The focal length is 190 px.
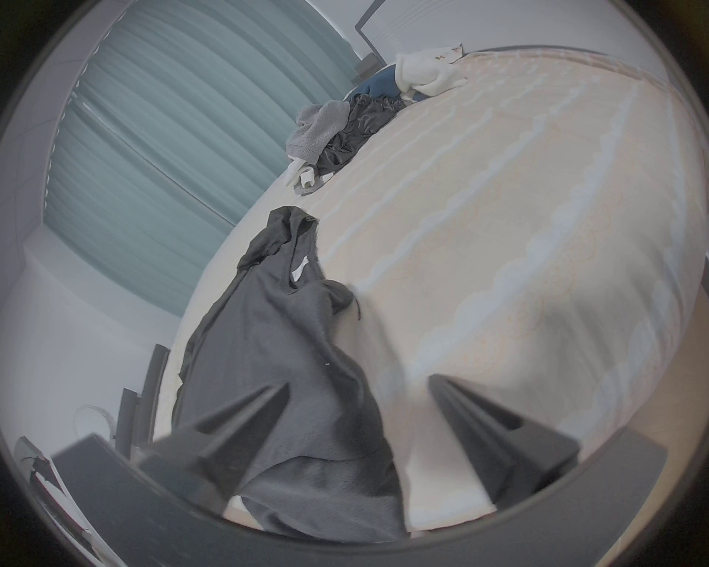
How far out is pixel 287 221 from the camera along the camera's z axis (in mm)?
295

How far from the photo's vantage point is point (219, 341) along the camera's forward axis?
0.30 meters

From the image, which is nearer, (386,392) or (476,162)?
(386,392)

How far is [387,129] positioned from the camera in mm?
332

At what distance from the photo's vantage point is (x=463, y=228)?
4.81 inches

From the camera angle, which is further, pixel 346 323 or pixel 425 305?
pixel 346 323

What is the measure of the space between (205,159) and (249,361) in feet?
5.71

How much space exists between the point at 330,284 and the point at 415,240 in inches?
2.99

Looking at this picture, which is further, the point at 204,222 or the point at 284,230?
the point at 204,222

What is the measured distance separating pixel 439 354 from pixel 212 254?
7.106ft

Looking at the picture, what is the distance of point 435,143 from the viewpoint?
0.651 ft

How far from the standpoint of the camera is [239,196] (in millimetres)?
1394

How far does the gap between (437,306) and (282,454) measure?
6.01 inches

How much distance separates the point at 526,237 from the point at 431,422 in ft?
0.39

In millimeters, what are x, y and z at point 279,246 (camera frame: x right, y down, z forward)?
(-125, -63, 307)

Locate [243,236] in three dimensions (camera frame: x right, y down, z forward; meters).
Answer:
(-0.445, -0.191, 0.692)

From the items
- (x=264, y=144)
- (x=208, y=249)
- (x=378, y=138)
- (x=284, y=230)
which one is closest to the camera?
(x=284, y=230)

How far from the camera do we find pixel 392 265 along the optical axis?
0.482ft

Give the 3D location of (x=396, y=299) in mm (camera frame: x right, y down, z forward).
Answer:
(29, 11, 130)

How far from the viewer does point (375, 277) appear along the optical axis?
5.99 inches

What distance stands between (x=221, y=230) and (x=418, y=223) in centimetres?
193.3

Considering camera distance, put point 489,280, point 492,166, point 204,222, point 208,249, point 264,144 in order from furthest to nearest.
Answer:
point 208,249 → point 204,222 → point 264,144 → point 492,166 → point 489,280

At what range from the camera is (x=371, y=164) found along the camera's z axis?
0.903 ft
